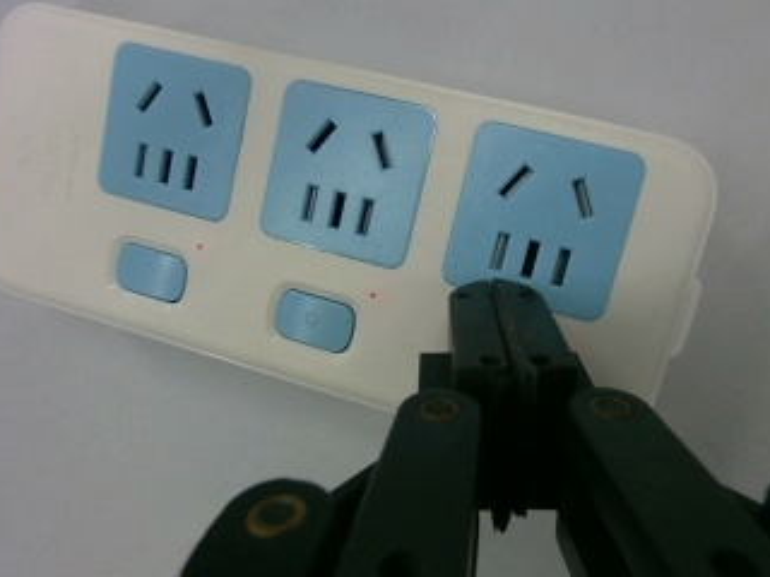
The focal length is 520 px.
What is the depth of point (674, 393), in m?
0.134
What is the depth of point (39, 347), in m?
0.165
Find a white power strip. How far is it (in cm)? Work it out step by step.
Position in the image: (249, 200)
Opposite edges: (301, 384), (368, 74)
Size in the image = √((368 − 301)² + (384 − 74)²) = 317 px
Actual size ≈ 6.9 cm
Distance = focal length × actual size / size in the image = 520 × 6.9 / 317 = 11.3 cm
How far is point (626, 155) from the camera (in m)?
0.102
